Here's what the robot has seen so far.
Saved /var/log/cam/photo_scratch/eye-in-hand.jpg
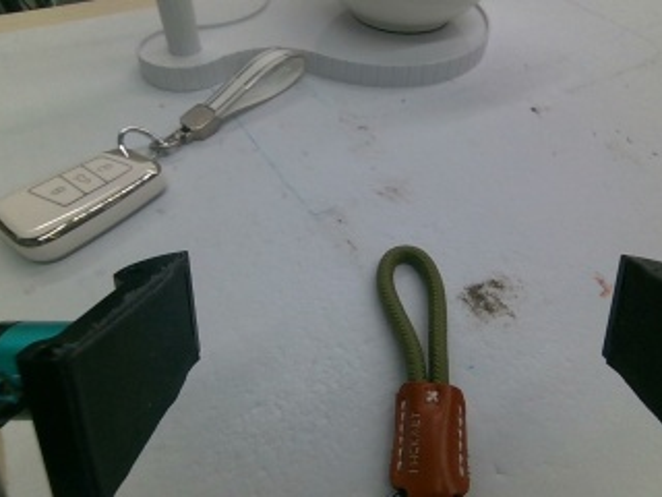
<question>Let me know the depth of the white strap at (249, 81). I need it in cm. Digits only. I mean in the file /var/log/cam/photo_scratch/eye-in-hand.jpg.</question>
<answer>26.2</answer>
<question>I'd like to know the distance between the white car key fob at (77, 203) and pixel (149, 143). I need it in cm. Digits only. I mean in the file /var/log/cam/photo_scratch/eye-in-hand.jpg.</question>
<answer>6.1</answer>
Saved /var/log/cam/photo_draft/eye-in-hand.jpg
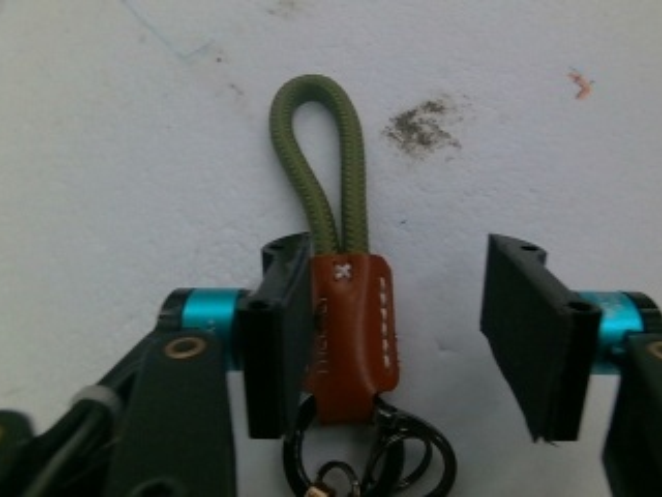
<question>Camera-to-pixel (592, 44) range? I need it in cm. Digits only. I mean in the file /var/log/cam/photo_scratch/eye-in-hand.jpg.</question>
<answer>34.2</answer>
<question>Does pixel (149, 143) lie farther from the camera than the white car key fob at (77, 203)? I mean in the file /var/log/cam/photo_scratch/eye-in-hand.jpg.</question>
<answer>yes</answer>
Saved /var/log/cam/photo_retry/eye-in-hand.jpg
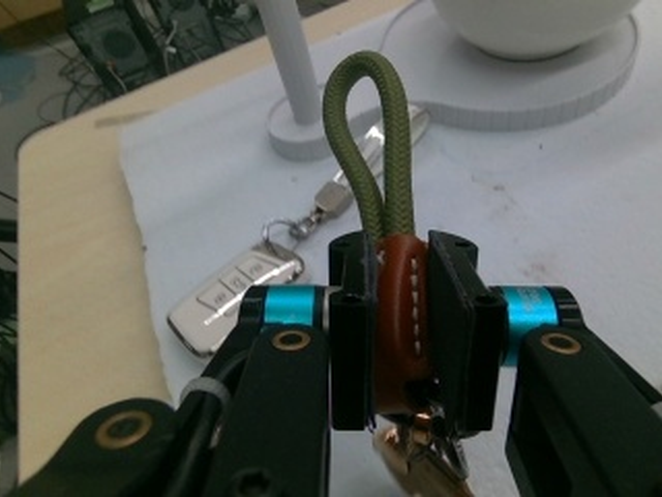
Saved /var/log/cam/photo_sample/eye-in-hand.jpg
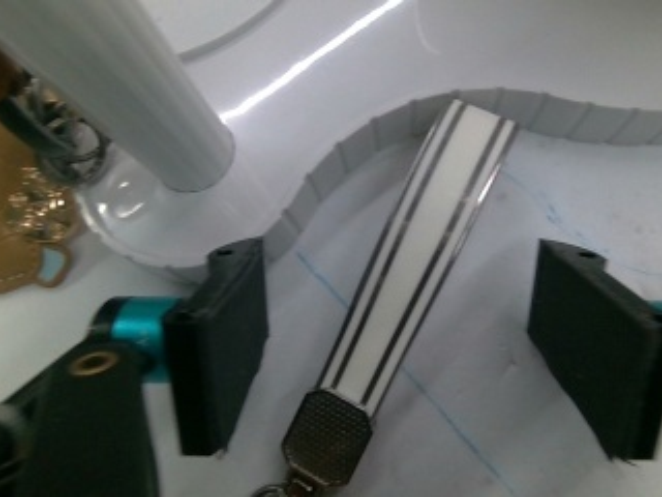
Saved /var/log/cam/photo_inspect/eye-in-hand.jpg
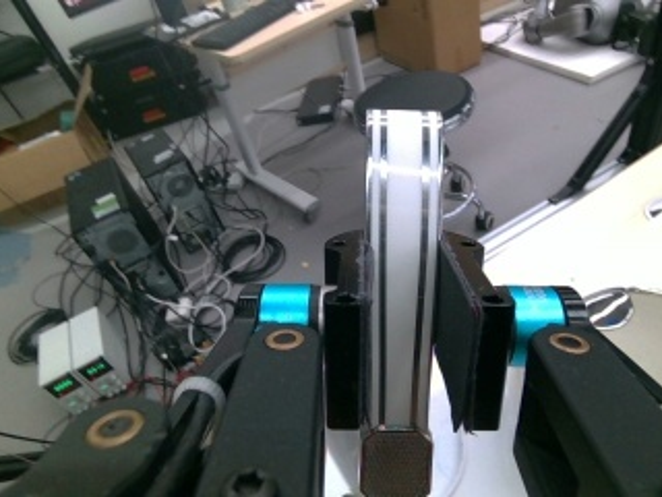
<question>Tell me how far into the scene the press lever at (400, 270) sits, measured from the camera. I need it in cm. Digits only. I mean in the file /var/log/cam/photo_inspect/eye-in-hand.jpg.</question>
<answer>8.7</answer>
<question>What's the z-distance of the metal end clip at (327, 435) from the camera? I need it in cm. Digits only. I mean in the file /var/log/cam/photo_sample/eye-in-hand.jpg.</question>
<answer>9.3</answer>
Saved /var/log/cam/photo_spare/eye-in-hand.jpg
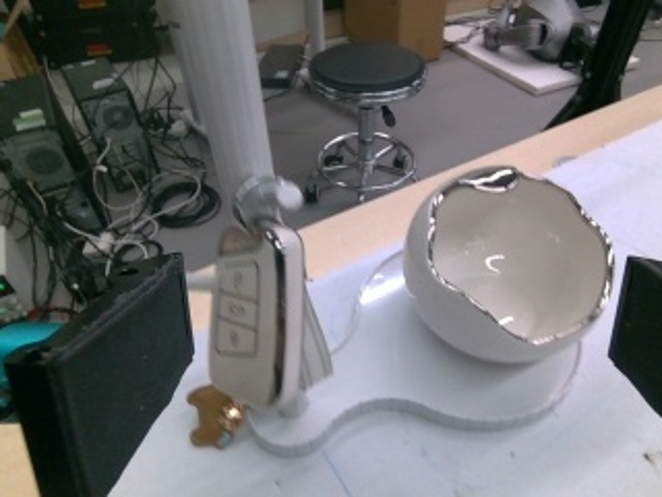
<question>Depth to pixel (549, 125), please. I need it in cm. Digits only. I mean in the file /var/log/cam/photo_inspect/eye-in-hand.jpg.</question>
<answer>167.6</answer>
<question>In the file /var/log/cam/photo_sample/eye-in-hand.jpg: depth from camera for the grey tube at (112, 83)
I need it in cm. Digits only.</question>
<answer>7.1</answer>
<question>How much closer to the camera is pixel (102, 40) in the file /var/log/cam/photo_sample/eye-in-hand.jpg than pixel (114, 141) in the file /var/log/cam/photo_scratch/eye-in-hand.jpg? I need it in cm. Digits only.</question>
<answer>18.5</answer>
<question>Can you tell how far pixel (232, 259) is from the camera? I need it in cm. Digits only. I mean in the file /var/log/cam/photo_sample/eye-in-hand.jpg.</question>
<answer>8.4</answer>
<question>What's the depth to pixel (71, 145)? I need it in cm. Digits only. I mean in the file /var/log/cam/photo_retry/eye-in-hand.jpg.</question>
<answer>38.6</answer>
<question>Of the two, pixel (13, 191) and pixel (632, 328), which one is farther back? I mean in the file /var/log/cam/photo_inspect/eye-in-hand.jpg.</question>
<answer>pixel (13, 191)</answer>
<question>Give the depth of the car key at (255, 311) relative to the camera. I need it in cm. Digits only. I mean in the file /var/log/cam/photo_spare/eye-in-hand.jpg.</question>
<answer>16.5</answer>
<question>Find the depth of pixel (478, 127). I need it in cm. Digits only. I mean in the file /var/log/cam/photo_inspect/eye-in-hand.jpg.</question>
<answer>177.8</answer>
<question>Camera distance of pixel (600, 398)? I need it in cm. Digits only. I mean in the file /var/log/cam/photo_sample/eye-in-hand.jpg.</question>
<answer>6.9</answer>
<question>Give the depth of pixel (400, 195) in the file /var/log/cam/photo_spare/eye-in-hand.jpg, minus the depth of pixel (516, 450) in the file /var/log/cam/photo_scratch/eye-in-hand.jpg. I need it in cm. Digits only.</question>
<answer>35.2</answer>
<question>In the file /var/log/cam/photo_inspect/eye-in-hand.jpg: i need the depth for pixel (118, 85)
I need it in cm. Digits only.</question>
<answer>232.9</answer>
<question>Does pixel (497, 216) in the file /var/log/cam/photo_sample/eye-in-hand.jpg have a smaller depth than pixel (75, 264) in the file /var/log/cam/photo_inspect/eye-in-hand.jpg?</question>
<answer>yes</answer>
